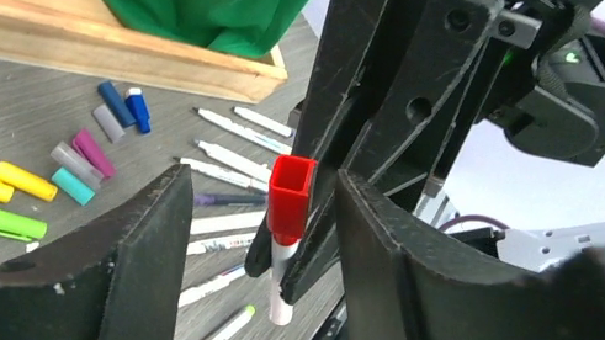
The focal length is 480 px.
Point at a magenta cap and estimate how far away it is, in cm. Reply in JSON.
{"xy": [84, 143], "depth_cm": 36.0}
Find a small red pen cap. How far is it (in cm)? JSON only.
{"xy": [291, 174], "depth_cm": 14.1}
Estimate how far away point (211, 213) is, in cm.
42.4
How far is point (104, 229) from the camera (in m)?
0.092
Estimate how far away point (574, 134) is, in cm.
25.0
